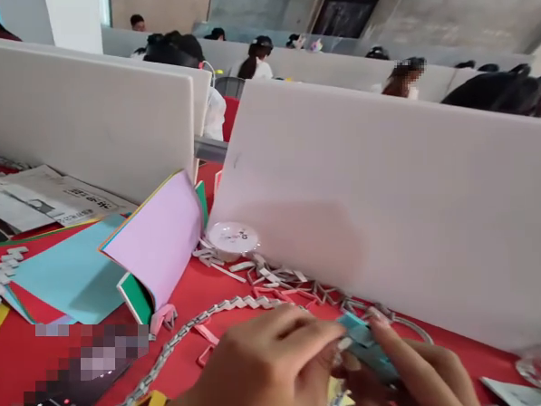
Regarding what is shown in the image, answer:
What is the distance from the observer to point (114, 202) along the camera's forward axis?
2.133 ft

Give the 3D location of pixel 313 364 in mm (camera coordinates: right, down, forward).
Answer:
(29, 136, 175)

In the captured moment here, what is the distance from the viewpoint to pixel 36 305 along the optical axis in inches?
13.06

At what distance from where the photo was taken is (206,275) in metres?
0.517

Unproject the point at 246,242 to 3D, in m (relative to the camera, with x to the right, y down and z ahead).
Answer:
(-0.042, 0.094, 0.520)

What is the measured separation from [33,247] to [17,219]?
113mm

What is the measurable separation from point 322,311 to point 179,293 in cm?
26.4

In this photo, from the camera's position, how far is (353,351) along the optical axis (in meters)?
0.198

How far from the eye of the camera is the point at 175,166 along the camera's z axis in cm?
54.2

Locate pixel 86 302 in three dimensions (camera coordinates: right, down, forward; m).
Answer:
(-0.291, 0.210, 0.374)

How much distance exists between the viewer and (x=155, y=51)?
93.5cm

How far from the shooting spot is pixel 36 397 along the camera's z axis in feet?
0.731

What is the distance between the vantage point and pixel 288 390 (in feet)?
0.472

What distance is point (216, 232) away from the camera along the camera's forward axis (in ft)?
1.691
